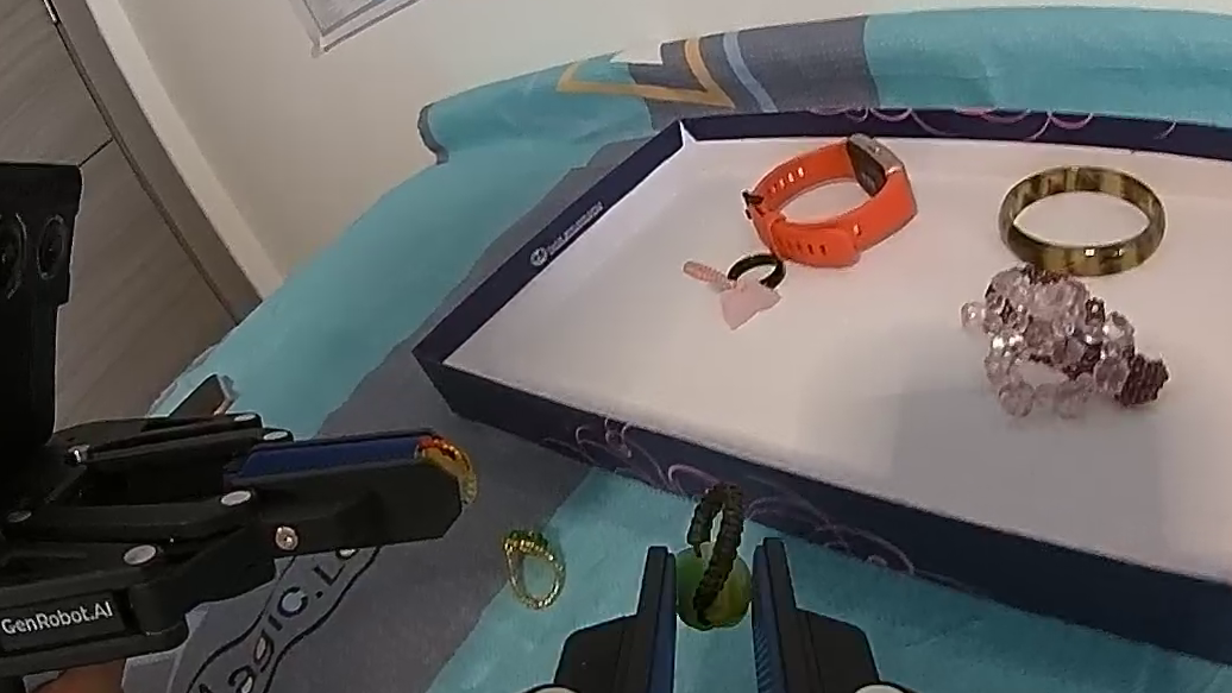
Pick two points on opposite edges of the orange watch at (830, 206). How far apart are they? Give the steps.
True span ≈ 6.1 cm
Edge pixels: (762, 240), (906, 169)
Apparent span = sqrt((906 - 762)^2 + (240 - 169)^2) = 161 px
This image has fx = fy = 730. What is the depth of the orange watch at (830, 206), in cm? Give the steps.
Distance = focal length * true span / apparent span = 730 * 6.1 / 161 = 27.7 cm
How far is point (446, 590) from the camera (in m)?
0.21
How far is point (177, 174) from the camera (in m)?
1.10
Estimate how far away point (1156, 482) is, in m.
0.15
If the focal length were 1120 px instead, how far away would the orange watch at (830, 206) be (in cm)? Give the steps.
Distance = focal length * true span / apparent span = 1120 * 6.1 / 161 = 42.4 cm
